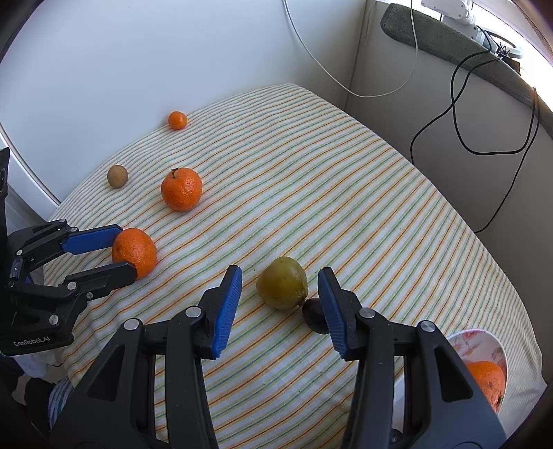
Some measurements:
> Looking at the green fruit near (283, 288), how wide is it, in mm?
32
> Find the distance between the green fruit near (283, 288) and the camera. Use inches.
4.9
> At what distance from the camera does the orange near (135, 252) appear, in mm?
125
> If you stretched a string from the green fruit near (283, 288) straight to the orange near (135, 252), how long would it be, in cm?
10.6
